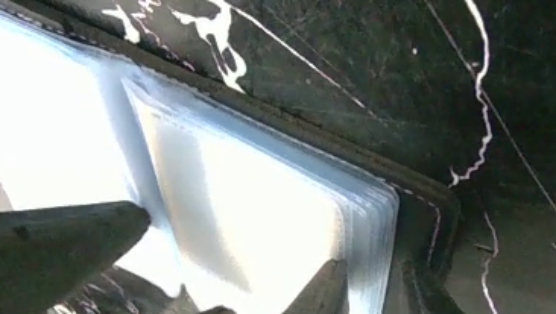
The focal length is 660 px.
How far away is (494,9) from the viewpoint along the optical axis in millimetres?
94

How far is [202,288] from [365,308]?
6.4 cm

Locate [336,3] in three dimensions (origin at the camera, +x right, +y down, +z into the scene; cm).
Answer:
(1.0, -2.6, 11.2)

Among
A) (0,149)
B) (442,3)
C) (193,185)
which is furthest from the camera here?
(0,149)

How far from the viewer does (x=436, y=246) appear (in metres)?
0.140

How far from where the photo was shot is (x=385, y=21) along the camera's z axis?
108 millimetres

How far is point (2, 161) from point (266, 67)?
0.132 m

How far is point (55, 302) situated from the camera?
19.7 centimetres

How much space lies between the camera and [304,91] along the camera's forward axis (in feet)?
0.436

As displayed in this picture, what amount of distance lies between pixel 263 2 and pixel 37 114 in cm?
10.0

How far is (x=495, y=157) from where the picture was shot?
0.113 metres

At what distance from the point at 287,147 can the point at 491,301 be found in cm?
5.8

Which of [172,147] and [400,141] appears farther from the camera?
[172,147]

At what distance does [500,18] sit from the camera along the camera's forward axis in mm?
94

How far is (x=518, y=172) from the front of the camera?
0.369ft

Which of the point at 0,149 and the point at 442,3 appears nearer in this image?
the point at 442,3

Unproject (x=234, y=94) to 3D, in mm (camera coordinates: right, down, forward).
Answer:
(-9, -13, 147)

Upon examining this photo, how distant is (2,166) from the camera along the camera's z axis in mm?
235

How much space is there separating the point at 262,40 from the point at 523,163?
0.055m

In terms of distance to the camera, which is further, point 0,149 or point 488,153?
point 0,149

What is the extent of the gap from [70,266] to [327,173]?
90 mm

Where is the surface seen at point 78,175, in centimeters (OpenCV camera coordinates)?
(-5.8, 0.6, 20.8)

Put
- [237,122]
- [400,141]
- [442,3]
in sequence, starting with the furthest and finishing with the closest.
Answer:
[237,122] > [400,141] > [442,3]
